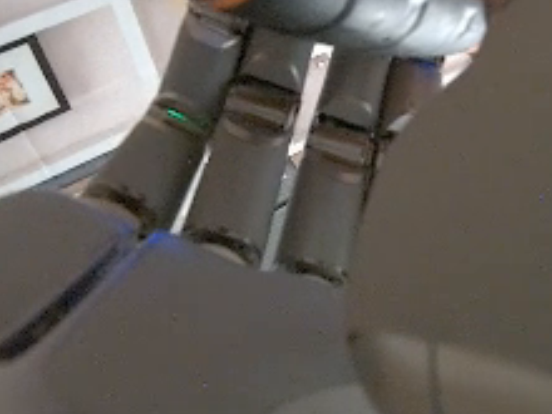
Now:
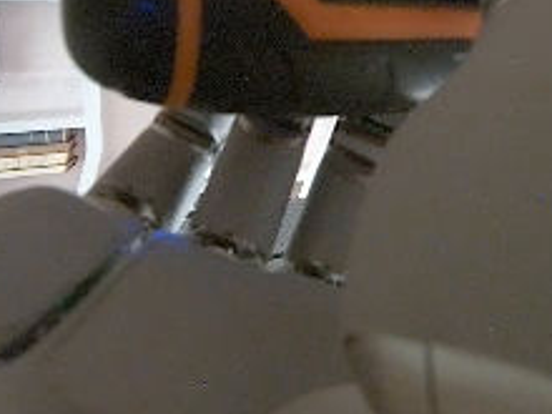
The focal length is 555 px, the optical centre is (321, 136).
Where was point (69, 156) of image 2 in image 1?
hidden
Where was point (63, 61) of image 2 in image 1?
[121, 66]
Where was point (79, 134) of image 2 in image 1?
hidden
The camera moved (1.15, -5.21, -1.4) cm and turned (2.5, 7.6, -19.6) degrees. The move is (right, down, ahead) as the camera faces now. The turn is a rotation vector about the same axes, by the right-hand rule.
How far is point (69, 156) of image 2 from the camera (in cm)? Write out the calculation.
Match in image 1: hidden, so can't triangulate
Depth ≈ 66.5 cm
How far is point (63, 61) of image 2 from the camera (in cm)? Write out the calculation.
Match in image 1: (121, 66)
Lens distortion: small
Corrected for the turn = (121, 66) rotated by (-2.5, -7.6, 19.6) degrees = (70, 8)
Shift in y = 8 - 61 = -53 px
Pixels from centre = 8 - 136 = -128 px
Depth = (focal length · move down - pixels from centre · move ahead) / shift = (555 · (-5.21) - (-128) · (-1.4)) / (-53) = (-2891.55 - 179.2) / (-53) = -3070.75 / (-53) = 57.9 cm
